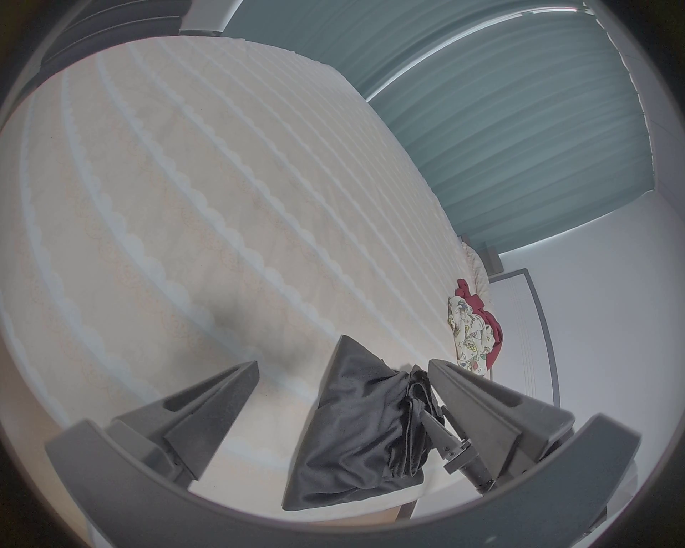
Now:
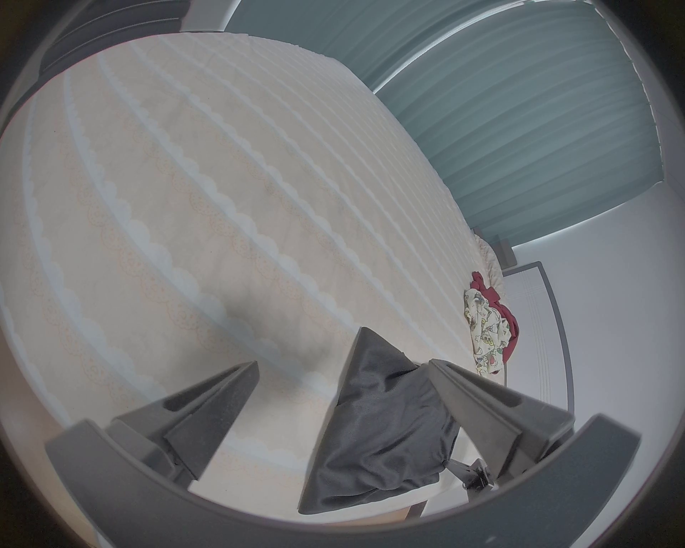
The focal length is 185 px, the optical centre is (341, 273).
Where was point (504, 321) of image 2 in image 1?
[488, 328]
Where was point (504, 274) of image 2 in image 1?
[490, 281]
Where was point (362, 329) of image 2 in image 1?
[342, 337]
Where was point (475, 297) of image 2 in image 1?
[458, 304]
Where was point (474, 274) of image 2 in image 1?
[459, 281]
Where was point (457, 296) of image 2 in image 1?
[440, 303]
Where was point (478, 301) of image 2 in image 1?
[462, 308]
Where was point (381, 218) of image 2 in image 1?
[366, 230]
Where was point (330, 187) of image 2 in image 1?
[317, 200]
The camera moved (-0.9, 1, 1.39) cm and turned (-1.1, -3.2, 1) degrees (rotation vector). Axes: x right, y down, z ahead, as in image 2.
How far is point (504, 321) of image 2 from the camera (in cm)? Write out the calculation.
Same point in image 1: (488, 328)
Lens distortion: too large to triangulate
Depth ~ 56.3 cm
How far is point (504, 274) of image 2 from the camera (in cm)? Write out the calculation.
Same point in image 1: (490, 281)
Lens distortion: too large to triangulate
Depth ~ 135.5 cm
